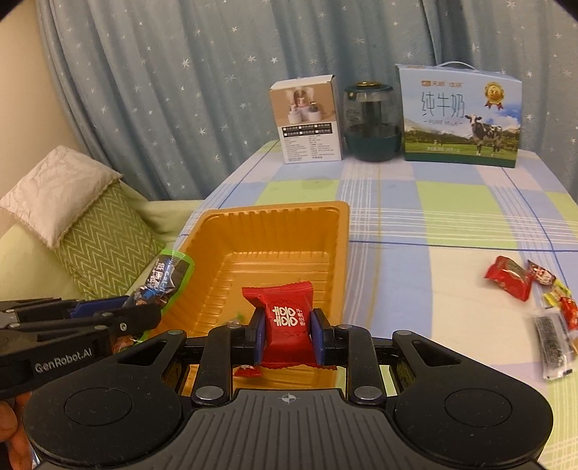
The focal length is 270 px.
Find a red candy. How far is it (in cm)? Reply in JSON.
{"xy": [288, 304], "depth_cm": 14.1}
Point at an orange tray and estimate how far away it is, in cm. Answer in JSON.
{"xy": [280, 243], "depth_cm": 38.6}
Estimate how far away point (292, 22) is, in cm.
54.5
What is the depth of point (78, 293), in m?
0.882
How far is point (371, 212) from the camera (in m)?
0.415
